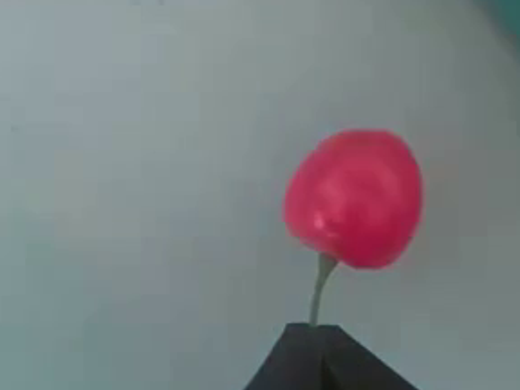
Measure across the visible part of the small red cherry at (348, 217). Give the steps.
Physical span ≈ 2.6 cm
Edge pixels: (305, 158), (384, 266)
Span in pixels = √((384 − 305)² + (266 − 158)²) = 134 px
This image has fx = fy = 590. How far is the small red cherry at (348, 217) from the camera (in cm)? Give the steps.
Distance from the camera = focal length × physical span / span in pixels = 590 × 2.6 / 134 = 11.4 cm
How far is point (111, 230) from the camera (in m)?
0.127
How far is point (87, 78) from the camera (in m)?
0.120
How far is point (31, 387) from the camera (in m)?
0.136
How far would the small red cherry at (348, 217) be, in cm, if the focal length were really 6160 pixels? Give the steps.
Distance from the camera = focal length × physical span / span in pixels = 6160 × 2.6 / 134 = 119.5 cm
